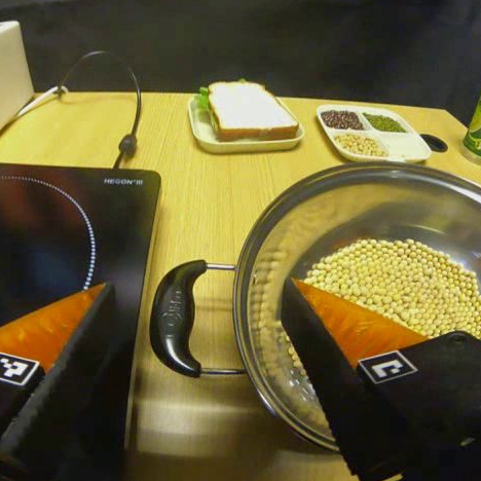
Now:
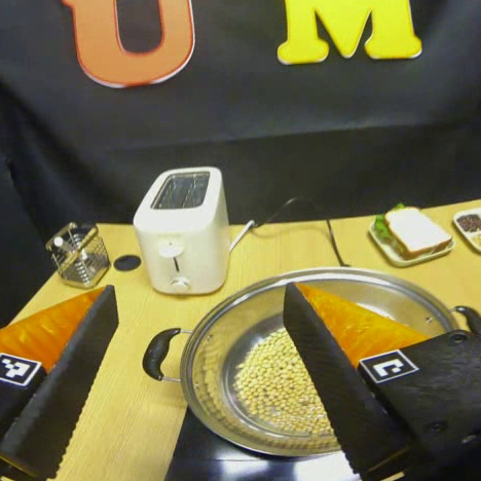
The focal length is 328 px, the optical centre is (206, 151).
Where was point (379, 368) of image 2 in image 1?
on the gripper
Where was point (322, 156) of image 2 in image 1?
[155, 25]
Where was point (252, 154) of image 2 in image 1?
[78, 16]
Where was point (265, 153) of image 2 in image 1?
[93, 15]
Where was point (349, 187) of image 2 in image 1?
[193, 60]
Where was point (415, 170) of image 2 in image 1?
[280, 54]
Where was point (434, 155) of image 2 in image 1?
[307, 40]
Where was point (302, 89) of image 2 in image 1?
out of view
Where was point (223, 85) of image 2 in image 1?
out of view
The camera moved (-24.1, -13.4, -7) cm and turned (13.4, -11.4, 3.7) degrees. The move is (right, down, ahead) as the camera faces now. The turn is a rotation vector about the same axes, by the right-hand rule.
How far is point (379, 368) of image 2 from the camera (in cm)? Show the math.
Match in image 1: it moves with the camera, so can't triangulate
Depth by eye ≈ 6.1 cm
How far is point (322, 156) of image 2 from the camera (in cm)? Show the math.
Match in image 1: (155, 25)
Lens distortion: too large to triangulate
Depth by eye ≈ 68.4 cm
